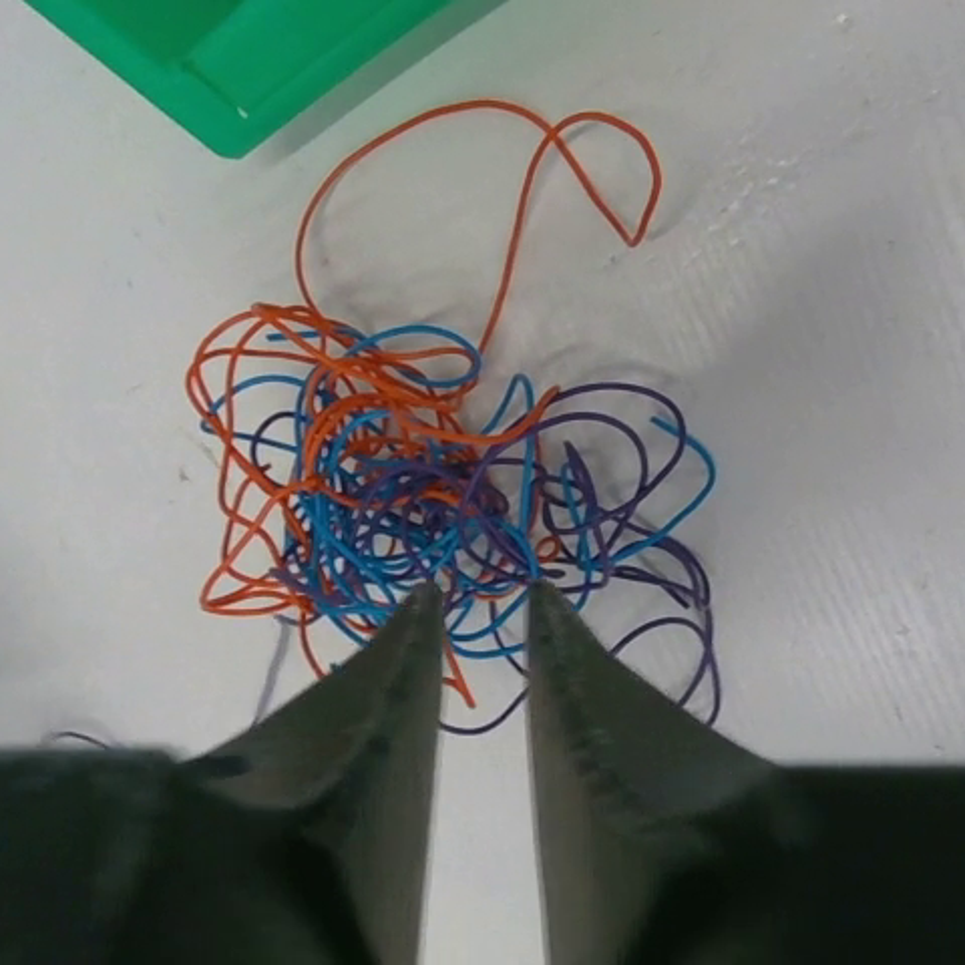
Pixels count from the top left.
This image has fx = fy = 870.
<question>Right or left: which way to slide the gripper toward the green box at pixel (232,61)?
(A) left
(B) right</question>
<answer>(A) left</answer>
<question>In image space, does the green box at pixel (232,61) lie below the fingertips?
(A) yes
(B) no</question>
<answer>(B) no</answer>
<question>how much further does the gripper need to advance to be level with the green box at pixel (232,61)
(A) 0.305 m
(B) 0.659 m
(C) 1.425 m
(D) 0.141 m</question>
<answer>(D) 0.141 m</answer>
